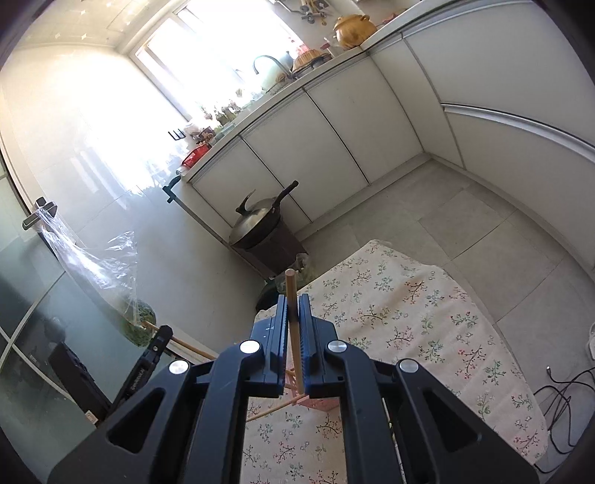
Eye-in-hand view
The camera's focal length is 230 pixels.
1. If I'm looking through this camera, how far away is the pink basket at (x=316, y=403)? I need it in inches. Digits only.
12.8
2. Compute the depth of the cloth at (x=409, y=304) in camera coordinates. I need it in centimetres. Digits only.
41.5
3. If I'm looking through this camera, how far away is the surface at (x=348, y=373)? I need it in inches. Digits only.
2.6
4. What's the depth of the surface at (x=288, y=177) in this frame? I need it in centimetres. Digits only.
119.2
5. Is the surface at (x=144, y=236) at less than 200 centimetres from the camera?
Yep.
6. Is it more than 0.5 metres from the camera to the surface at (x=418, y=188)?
Yep.
